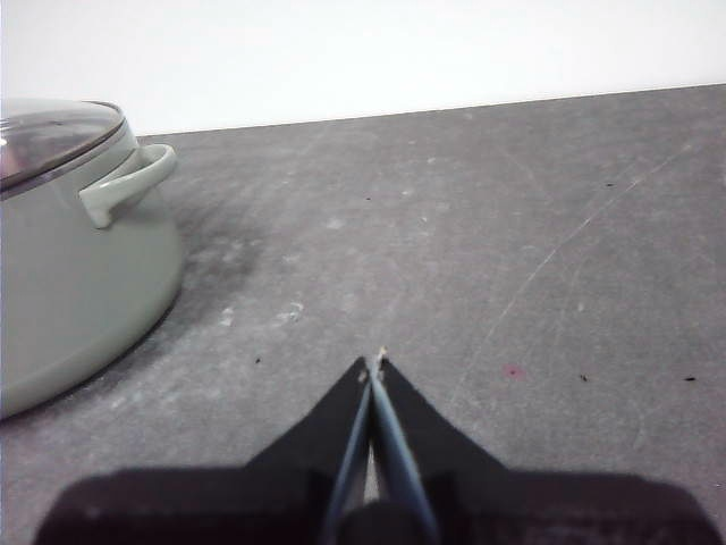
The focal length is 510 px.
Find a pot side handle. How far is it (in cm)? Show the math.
Location: (115, 190)
Edges: (87, 213), (173, 151)
Size in pixels = √((173 - 87)² + (213 - 151)²) = 106 px
Actual size ≈ 6.2 cm
Distance from the camera = focal length · actual size / size in pixels = 510 · 6.2 / 106 = 29.8 cm
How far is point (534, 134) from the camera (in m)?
0.594
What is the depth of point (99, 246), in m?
0.300
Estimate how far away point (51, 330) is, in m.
0.287
